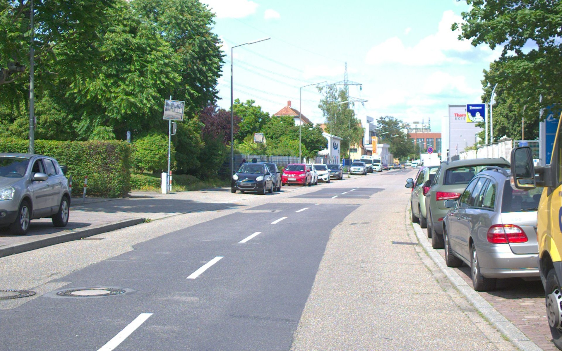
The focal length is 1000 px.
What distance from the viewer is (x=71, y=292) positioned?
11.8m

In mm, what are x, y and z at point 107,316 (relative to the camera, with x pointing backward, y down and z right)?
(-9997, 1430, -1714)

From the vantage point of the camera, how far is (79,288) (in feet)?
40.2

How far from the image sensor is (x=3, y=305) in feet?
35.8

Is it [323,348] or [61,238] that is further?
[61,238]

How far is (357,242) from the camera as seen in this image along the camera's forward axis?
1993cm

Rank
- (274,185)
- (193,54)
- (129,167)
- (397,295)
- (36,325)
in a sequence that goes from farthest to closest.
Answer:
(193,54)
(274,185)
(129,167)
(397,295)
(36,325)

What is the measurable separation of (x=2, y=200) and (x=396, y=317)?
34.5ft

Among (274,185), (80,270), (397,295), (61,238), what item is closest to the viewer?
(397,295)

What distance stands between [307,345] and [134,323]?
1.90m

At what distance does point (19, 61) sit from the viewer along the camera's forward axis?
27597 mm

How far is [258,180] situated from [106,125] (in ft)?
25.4

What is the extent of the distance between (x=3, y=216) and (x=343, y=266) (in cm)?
702

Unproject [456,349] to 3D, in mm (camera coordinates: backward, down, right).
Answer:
(-8514, 1495, 1505)

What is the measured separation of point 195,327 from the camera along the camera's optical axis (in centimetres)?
943

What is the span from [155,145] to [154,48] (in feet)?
15.5

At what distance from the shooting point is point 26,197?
1911 cm

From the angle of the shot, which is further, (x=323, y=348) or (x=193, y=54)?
(x=193, y=54)

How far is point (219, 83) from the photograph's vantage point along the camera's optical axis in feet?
182

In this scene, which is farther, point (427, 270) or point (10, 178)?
point (10, 178)

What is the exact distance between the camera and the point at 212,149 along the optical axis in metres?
57.5

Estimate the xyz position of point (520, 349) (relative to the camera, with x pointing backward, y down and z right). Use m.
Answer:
(-8.62, 1.52, 2.08)

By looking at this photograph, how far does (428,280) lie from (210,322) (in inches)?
193
